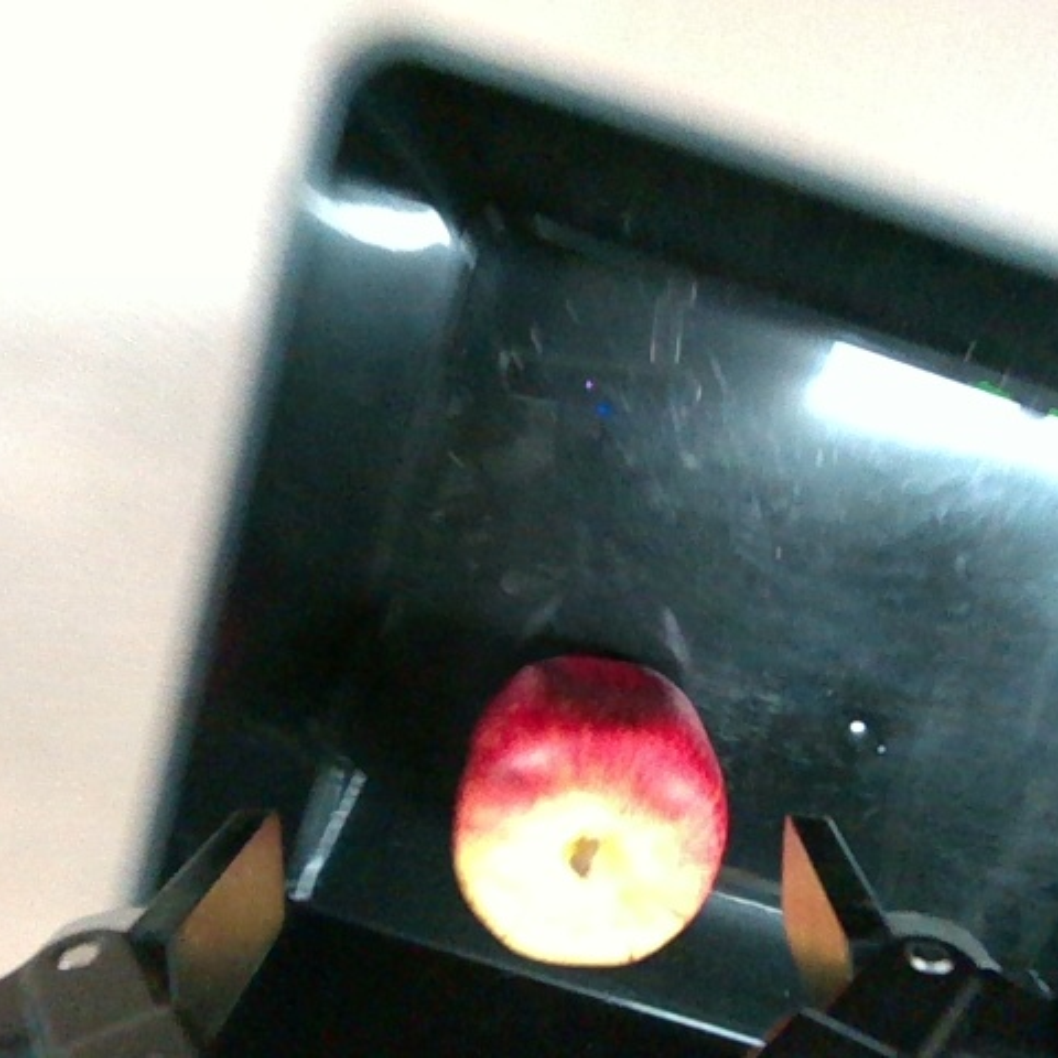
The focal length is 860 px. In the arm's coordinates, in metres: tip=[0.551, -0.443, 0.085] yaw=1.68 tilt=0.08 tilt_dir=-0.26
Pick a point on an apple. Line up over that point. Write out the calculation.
Apple: pixel (591, 794)
Going straight down, the gripper lands at: (542, 806)
Error right in the image ≈ 0.011 m
Error up in the image ≈ 0.003 m
Image right, in the arm's axes = (cos(yaw), sin(yaw)) = (cos(1.68), sin(1.68)) = (-0.109, 0.994)
Image up, in the arm's axes = (-sin(yaw), cos(yaw)) = (-0.994, -0.109)
Move = error right · image right + error up · image up = 0.011 · (-0.109, 0.994) + 0.003 · (-0.994, -0.109) = (-0.004, 0.011) m
New position = tip + move = (0.551, -0.443) + (-0.004, 0.011) = (0.547, -0.432) m
Distance to move = √((-0.004)² + 0.011²) = 0.012 m
Already lined up (within 0.02 m)? 0.012 < 0.02, so yes
